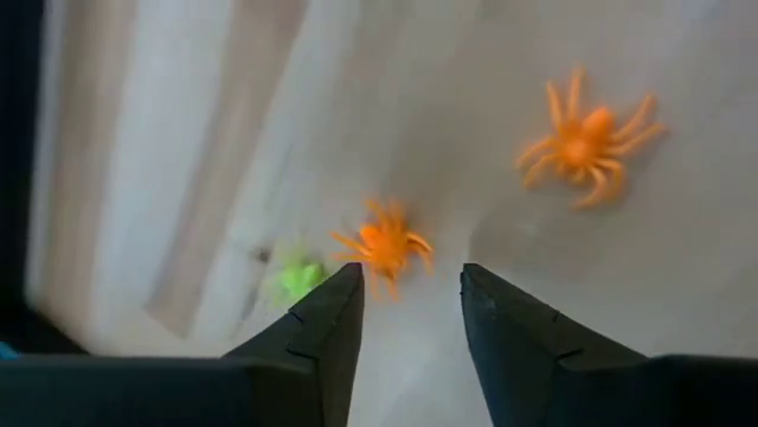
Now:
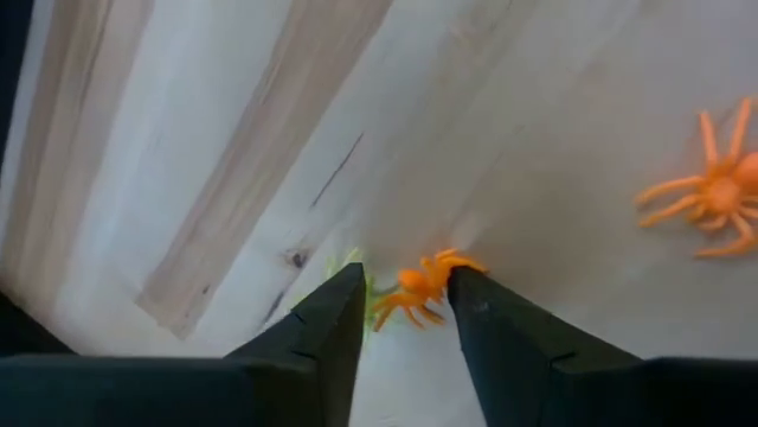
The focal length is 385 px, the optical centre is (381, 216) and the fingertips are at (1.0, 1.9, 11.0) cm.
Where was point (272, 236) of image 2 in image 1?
[242, 239]
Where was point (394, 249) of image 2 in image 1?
[336, 233]
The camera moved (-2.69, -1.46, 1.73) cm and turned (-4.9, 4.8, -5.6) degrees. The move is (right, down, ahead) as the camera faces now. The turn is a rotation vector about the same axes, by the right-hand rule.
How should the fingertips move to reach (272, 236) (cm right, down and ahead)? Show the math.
Match in image 1: (242, 239)
Lens distortion: small
With the camera's turn undone = (242, 239) rotated by (4.9, -4.8, 5.6) degrees = (204, 191)
Shift in x = 204 - 272 = -68 px
Pixels from centre = 204 - 381 = -177 px
Depth = (focal length * move right - pixels from centre * move ahead) / shift = (385 * (-2.69) - (-177) * 1.73) / (-68) = (-1035.65 - (-306.21)) / (-68) = -729.44 / (-68) = 10.7 cm
Right of the camera = (x - centre x) * depth / focal length = (272 - 381) * 10.7 / 385 = -3.0 cm
Down from the camera = (y - centre y) * depth / focal length = (236 - 216) * 10.7 / 385 = 0.6 cm
From the fingertips = (right, down, depth) - fingertips = (-3.0, 0.6, 10.7) - (1.0, 1.9, 11.0) = (-4.0, -1.3, -0.3) cm
Between the fingers? maybe
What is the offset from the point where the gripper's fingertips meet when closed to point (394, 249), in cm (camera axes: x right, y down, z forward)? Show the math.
Match in image 1: (336, 233)
Lens distortion: small
With the camera's turn undone = (336, 233) rotated by (4.9, -4.8, 5.6) degrees = (303, 194)
Shift in x = 303 - 394 = -91 px
Pixels from centre = 303 - 381 = -78 px
Depth = (focal length * move right - pixels from centre * move ahead) / shift = (385 * (-2.69) - (-78) * 1.73) / (-91) = (-1035.65 - (-134.94)) / (-91) = -900.71 / (-91) = 9.9 cm
Right of the camera = (x - centre x) * depth / focal length = (394 - 381) * 9.9 / 385 = 0.3 cm
Down from the camera = (y - centre y) * depth / focal length = (249 - 216) * 9.9 / 385 = 0.8 cm
From the fingertips = (right, down, depth) - fingertips = (0.3, 0.8, 9.9) - (1.0, 1.9, 11.0) = (-0.7, -1.1, -1.1) cm
Between the fingers? maybe
